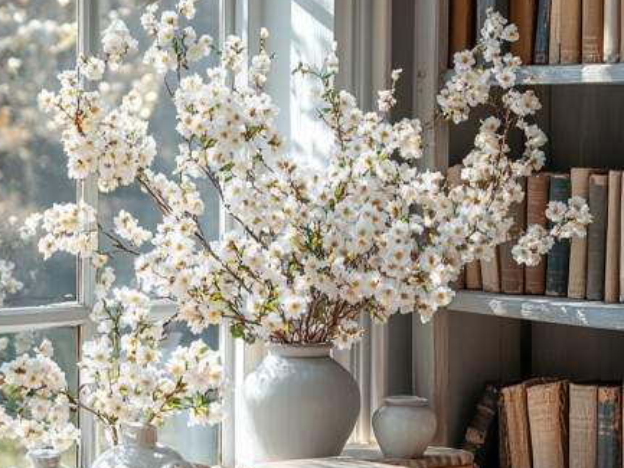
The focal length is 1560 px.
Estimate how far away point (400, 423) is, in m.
2.64
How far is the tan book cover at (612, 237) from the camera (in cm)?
265.0
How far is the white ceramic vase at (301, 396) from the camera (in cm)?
255.3
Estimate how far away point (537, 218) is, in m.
2.81
